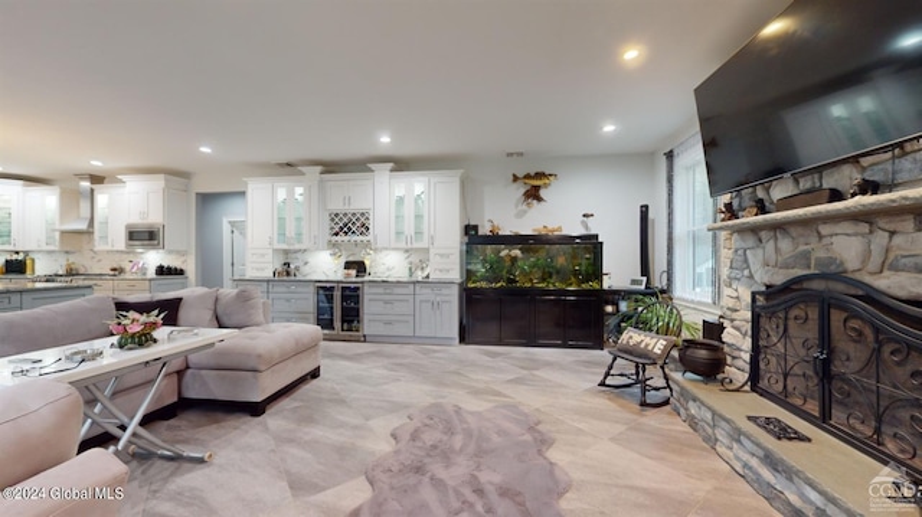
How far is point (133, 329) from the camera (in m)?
2.172
